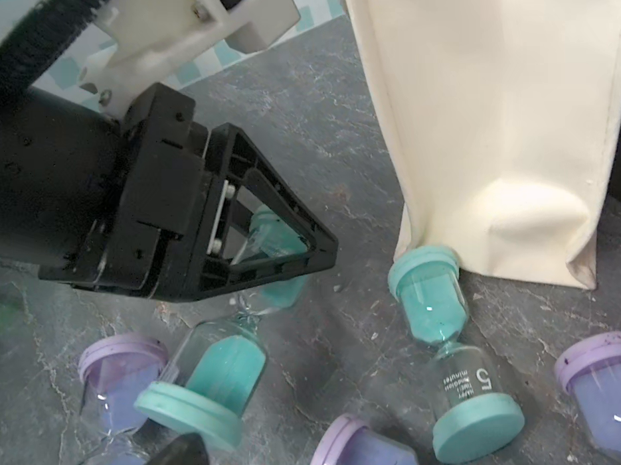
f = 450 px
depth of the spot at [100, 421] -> 0.29 m
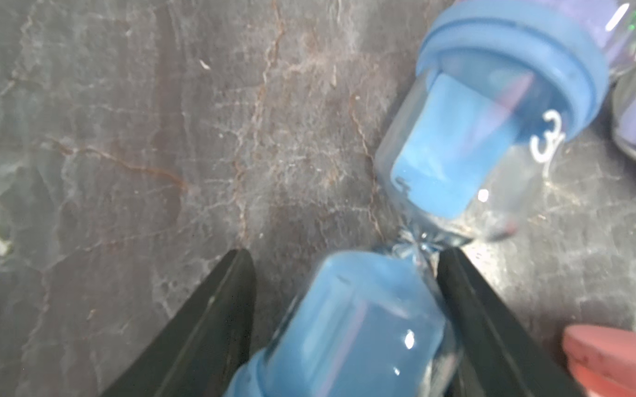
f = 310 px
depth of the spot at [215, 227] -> 0.10 m
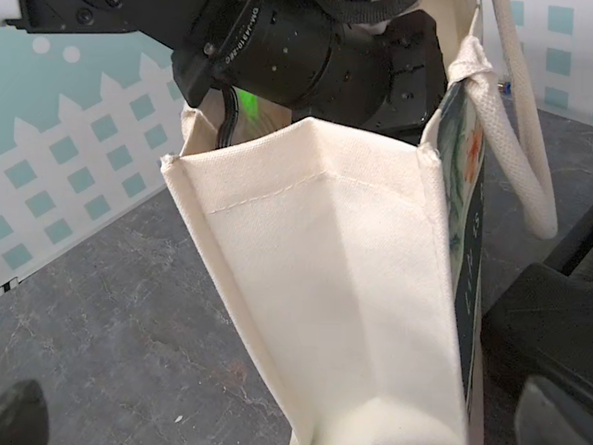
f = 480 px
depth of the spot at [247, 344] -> 0.27 m
